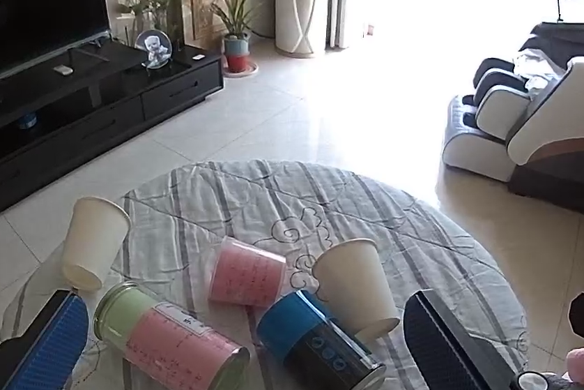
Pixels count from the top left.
how wide would u say the pink cup near column 250, row 275 is
=> about 68 mm
Give an estimate of the distance between the white paper cup near column 99, row 224 and the pink cup near column 250, row 275.
=> about 176 mm
